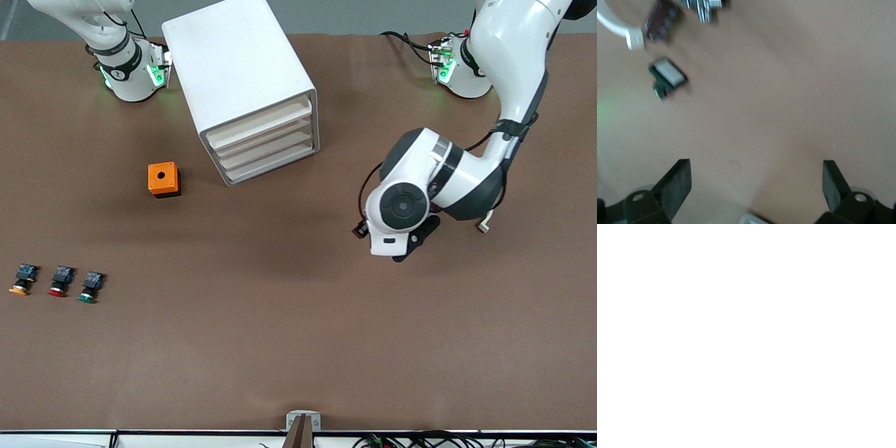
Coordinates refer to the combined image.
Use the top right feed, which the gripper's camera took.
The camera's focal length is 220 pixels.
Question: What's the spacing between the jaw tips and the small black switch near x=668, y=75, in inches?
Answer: 9.2 inches

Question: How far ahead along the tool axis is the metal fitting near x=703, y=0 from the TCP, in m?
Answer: 0.125 metres

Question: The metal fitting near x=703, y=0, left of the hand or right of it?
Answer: left

